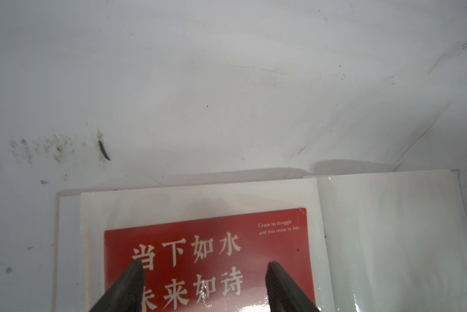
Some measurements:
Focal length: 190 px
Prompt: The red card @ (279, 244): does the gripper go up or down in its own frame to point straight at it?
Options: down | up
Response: down

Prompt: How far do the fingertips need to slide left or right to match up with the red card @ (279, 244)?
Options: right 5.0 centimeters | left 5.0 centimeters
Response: right 5.0 centimeters

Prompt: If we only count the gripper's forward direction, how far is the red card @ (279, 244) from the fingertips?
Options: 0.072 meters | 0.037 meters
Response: 0.037 meters

